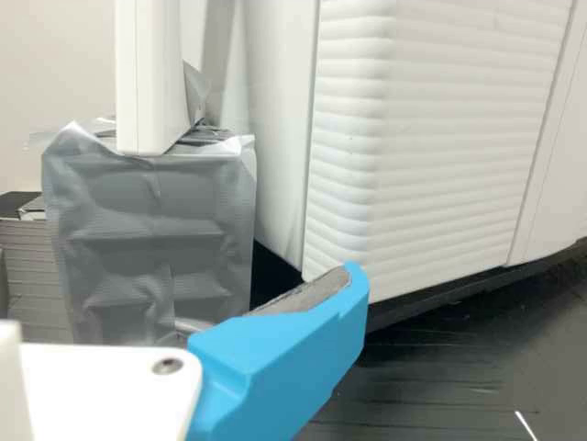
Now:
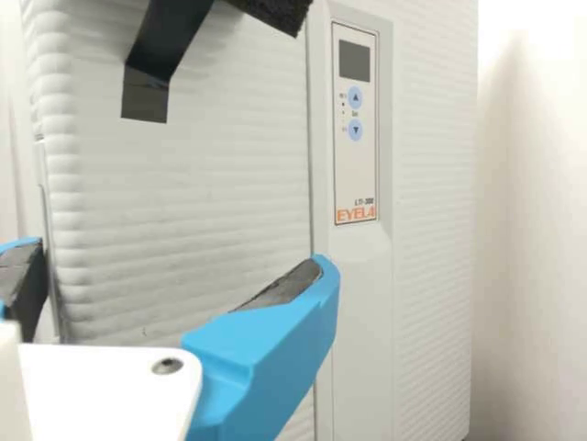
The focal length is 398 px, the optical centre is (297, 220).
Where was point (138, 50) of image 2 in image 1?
out of view
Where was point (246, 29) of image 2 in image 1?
out of view
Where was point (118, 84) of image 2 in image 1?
out of view
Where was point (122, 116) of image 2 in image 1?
out of view
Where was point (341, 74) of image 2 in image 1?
out of view
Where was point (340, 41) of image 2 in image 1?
out of view
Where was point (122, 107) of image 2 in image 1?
out of view
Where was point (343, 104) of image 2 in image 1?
out of view
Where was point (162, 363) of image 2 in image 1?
on the gripper
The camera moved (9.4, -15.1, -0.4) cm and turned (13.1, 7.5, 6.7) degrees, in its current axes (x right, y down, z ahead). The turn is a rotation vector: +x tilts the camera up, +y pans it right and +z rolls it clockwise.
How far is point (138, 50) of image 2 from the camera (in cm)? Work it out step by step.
In image 1: out of view, so can't triangulate
Depth ≈ 11.4 cm
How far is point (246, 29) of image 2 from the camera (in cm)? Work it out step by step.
In image 1: out of view, so can't triangulate
Depth ≈ 14.0 cm
